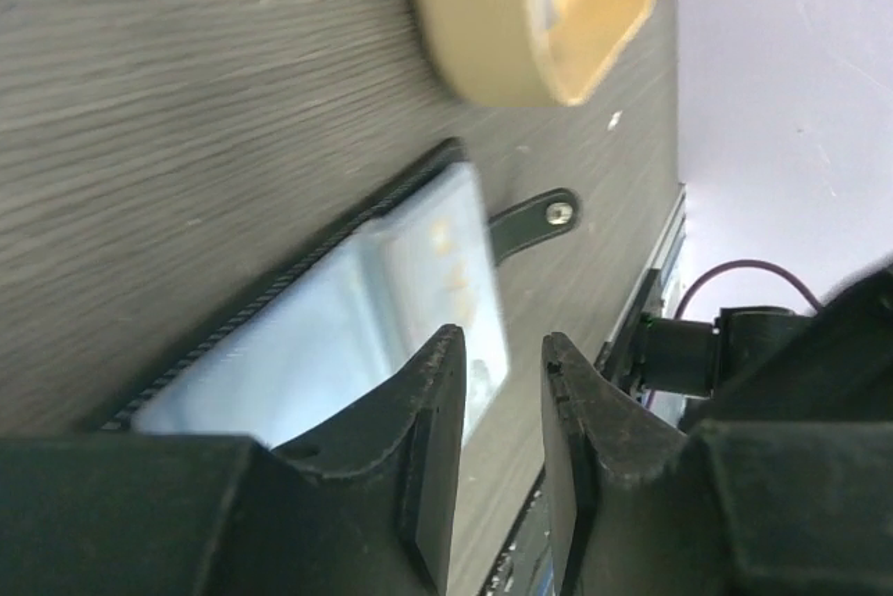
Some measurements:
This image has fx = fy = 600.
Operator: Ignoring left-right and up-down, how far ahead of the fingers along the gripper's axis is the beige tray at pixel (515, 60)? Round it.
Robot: about 0.08 m
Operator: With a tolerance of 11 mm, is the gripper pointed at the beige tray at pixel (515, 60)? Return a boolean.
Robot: false
